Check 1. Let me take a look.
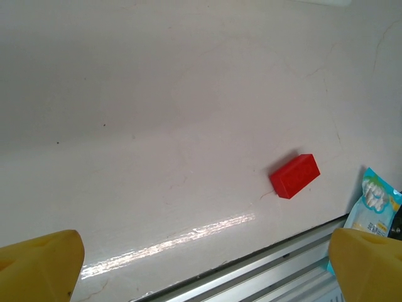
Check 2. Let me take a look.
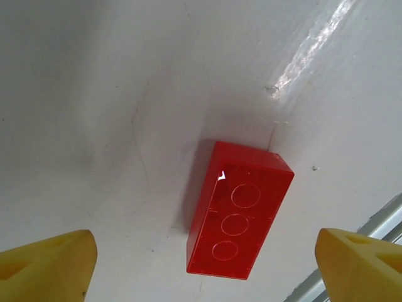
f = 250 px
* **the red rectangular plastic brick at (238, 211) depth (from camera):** 109 mm.
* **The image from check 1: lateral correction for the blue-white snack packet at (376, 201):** 277 mm right.
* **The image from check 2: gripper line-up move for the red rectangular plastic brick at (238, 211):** 15 mm right / 1 mm up.
